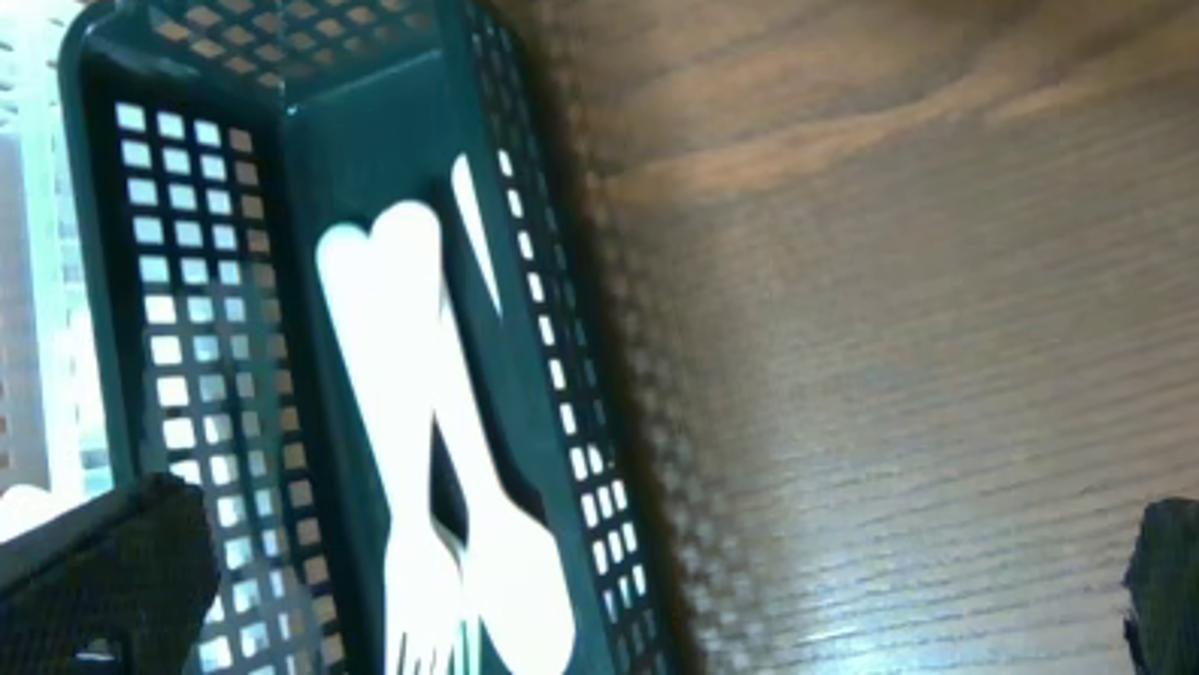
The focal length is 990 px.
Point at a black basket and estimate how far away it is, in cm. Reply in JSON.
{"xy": [292, 62], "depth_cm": 32.9}
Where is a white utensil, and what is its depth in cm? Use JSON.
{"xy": [379, 273], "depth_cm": 32.5}
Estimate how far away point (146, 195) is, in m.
0.292
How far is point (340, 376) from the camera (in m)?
0.331
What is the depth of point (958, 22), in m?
0.297
